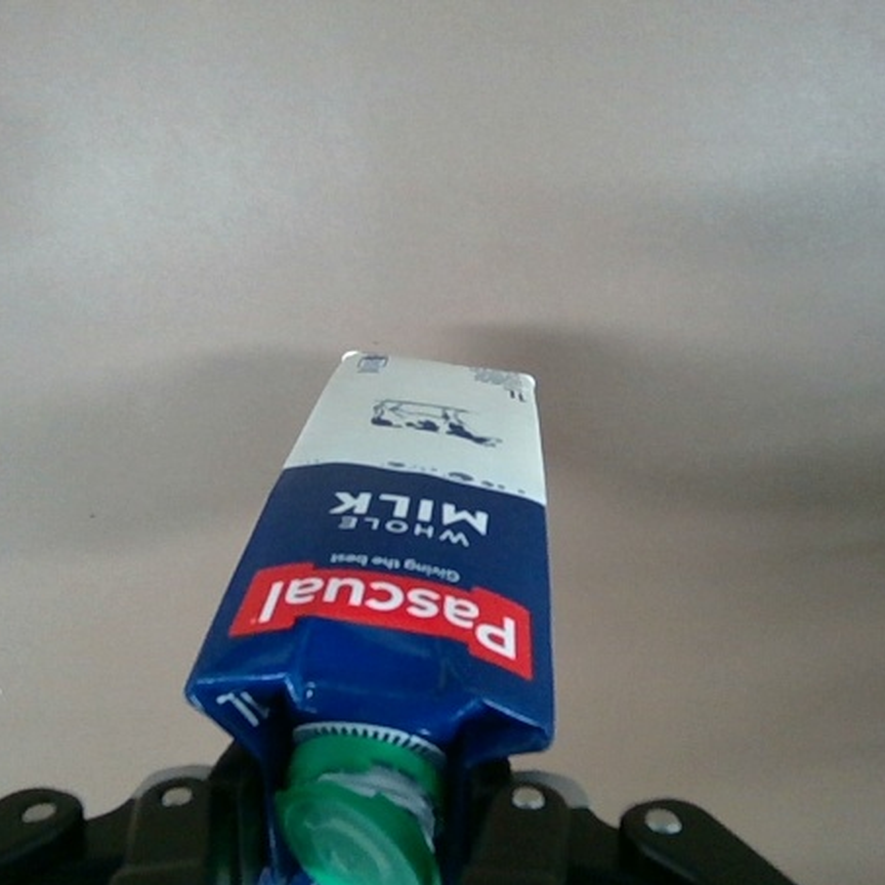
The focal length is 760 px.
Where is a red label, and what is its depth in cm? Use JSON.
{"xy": [483, 620], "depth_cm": 14.5}
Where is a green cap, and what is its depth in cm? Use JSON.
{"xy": [366, 850], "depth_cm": 12.2}
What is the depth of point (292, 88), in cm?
37.7
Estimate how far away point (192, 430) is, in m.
0.44
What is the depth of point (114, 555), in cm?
46.9
